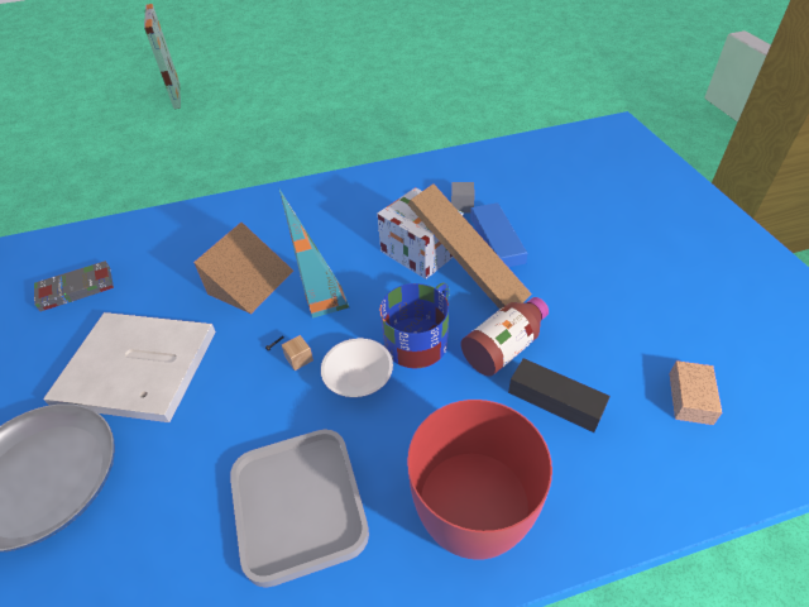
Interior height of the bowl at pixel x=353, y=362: 1.0 inches
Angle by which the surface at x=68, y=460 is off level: 0°
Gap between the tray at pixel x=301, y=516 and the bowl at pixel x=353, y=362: 1.7 inches
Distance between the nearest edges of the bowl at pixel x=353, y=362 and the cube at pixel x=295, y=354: 0.9 inches
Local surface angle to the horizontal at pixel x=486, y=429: 85°
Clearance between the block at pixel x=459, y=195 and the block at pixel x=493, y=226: 0.5 inches
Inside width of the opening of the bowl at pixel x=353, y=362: 3.2 inches
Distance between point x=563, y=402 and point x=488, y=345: 4.1 inches
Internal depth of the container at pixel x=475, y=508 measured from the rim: 3.7 inches
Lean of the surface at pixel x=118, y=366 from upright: 90°
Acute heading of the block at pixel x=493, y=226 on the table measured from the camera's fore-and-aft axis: 11°
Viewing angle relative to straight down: 43°
